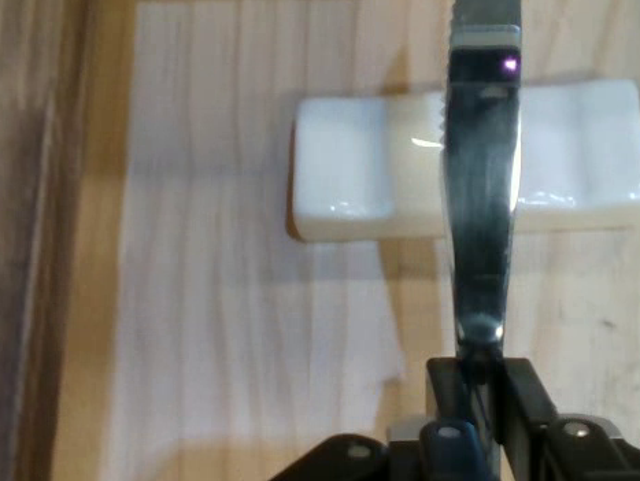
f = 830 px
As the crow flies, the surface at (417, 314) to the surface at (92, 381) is 0.104 meters.
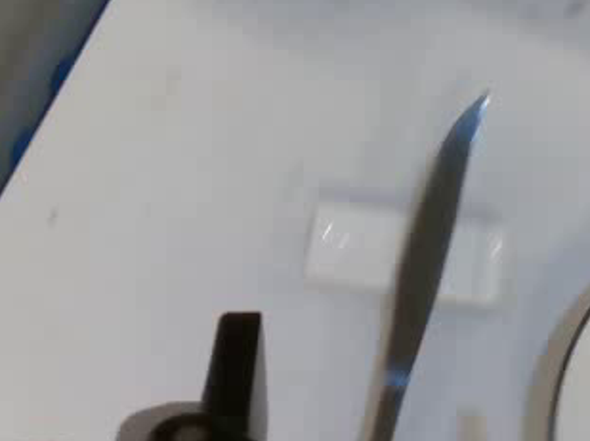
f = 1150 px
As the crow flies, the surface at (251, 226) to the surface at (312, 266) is 0.035 meters.
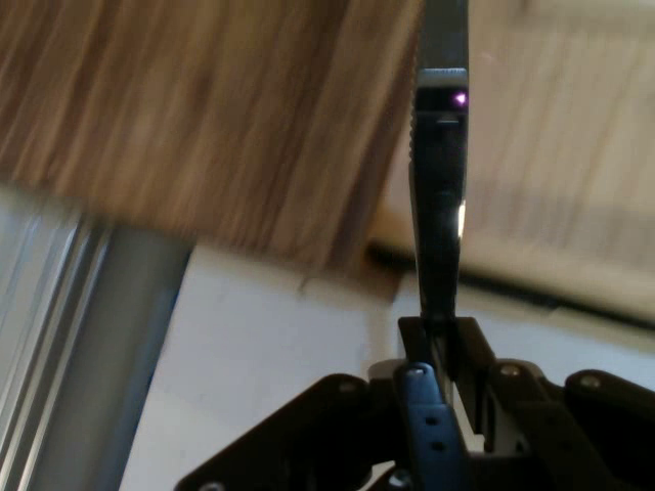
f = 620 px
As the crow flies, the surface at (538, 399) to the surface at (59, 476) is 0.511 meters.
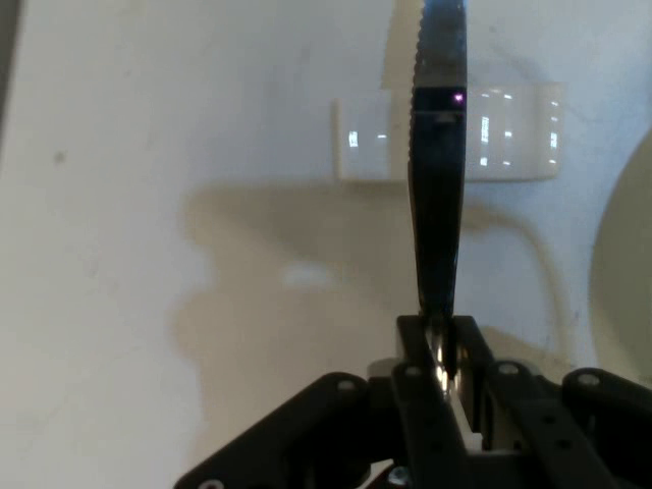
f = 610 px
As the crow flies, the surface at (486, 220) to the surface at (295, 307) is 0.079 meters.
